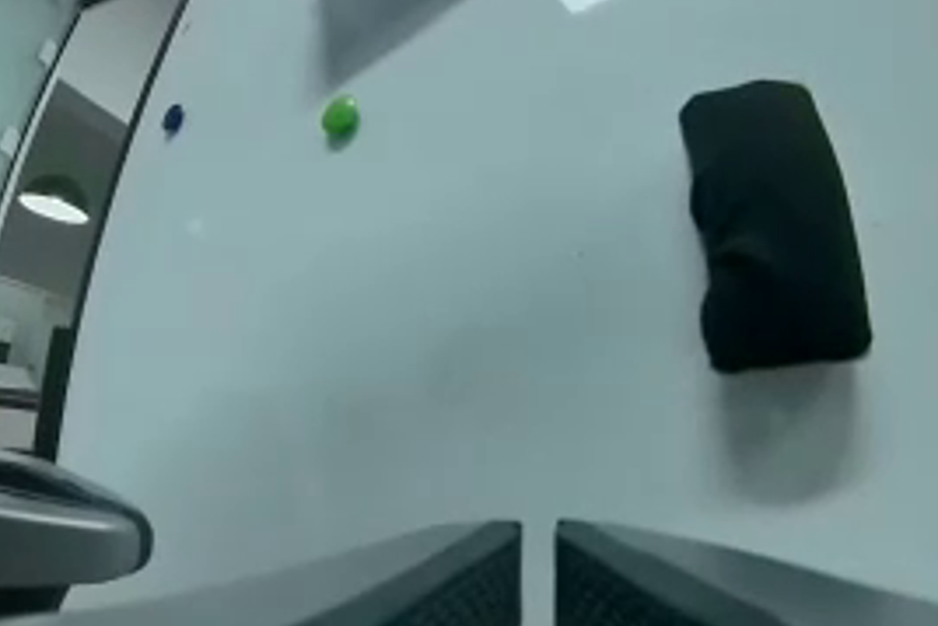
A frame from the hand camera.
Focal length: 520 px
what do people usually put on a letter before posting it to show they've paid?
a postage stamp
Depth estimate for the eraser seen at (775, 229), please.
About 6.8 inches.
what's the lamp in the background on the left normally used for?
lighting up a room
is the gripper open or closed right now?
nearly closed, just a small gap
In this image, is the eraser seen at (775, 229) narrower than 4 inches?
Yes.
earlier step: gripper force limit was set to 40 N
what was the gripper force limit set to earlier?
40 N
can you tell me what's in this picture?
a gripper's two jaws point at a pale, glossy surface with a chunky black block on the right and small green and blue round pieces near the upper left, with part of a room and a lamp visible at the left edge.
